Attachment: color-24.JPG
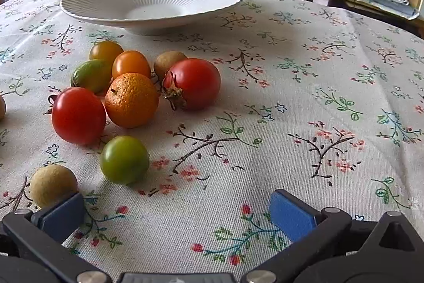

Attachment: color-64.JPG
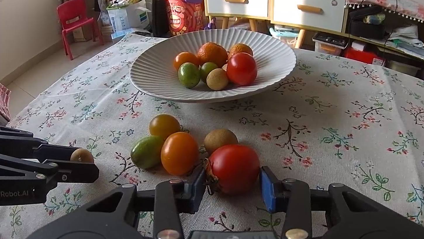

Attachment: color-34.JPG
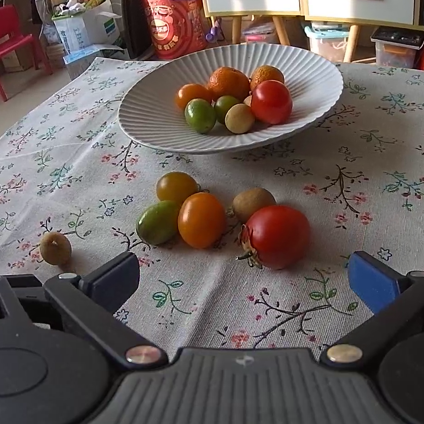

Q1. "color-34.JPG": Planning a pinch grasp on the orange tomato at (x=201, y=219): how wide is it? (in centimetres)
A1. ~3.1 cm

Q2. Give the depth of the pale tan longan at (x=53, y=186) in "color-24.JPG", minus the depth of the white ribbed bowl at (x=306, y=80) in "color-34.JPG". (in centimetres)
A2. -18.4 cm

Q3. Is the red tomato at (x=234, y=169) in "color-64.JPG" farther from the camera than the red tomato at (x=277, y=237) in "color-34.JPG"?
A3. no

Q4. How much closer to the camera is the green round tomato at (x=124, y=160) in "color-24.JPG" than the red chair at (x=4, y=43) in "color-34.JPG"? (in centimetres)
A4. 140.4 cm

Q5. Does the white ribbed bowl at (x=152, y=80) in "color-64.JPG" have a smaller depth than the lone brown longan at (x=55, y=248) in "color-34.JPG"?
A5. no

